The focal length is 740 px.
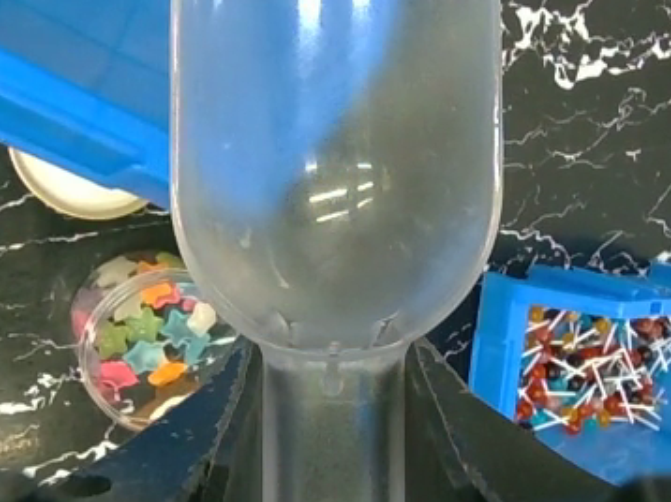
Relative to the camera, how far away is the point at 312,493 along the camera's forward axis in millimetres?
119

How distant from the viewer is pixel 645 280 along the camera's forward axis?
0.557 meters

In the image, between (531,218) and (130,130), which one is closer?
(130,130)

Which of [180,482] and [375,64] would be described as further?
[375,64]

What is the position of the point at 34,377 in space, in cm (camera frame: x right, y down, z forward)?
(-16.2, 6.8, 39.5)

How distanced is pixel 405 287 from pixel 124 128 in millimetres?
133

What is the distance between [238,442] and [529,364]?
0.483m

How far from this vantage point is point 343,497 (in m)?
0.119

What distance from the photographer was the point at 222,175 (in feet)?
0.387

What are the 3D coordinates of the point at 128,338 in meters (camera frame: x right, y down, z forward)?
(-0.114, 0.048, 0.404)

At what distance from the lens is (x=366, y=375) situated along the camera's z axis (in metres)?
0.120

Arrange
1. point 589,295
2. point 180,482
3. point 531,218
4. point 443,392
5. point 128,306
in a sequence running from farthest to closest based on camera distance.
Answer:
point 531,218 > point 589,295 > point 128,306 > point 443,392 > point 180,482

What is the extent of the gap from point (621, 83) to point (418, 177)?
496 mm

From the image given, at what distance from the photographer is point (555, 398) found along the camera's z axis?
566mm

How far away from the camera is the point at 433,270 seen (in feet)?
0.395

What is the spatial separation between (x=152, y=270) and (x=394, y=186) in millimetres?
297

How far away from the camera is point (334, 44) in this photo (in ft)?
0.372

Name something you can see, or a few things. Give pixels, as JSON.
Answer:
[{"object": "clear plastic scoop", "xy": [338, 75]}]
